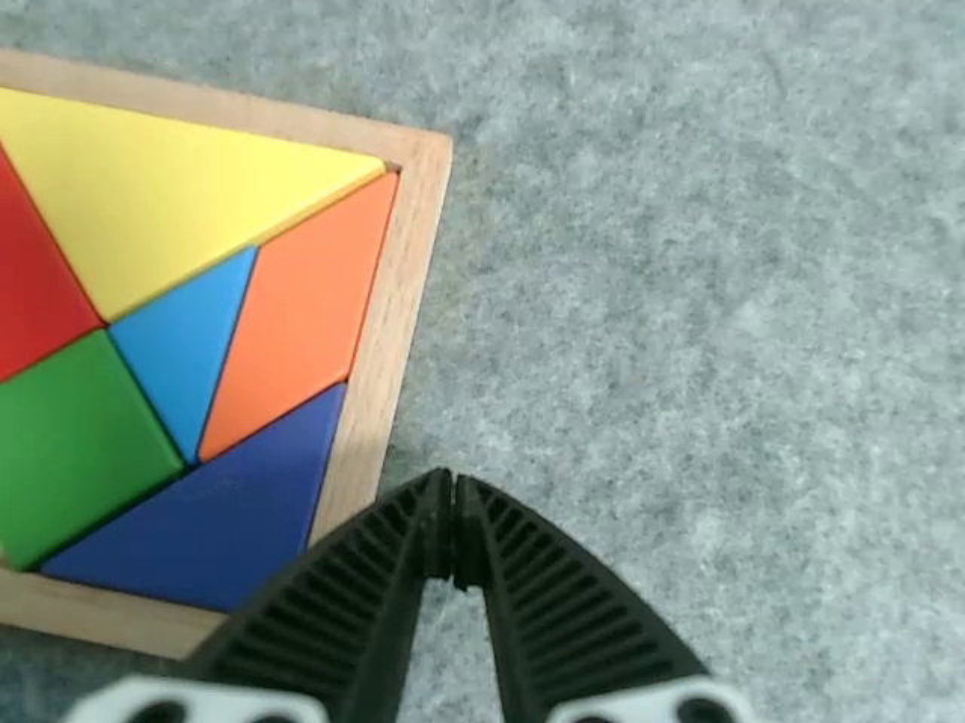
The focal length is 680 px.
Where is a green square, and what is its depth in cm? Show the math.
Position in the image: (67, 451)
Opposite edges: (14, 376), (102, 521)
Apparent size = sqrt((102 - 14)^2 + (521 - 376)^2) = 170 px
Actual size ≈ 3.5 cm
Depth = focal length * actual size / apparent size = 680 * 3.5 / 170 = 14.0 cm
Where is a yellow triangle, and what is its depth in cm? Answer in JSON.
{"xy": [168, 196], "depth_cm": 14.9}
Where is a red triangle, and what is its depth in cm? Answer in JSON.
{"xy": [30, 302], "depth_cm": 14.1}
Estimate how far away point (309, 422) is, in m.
0.139
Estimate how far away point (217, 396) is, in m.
0.139
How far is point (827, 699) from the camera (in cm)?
13.8
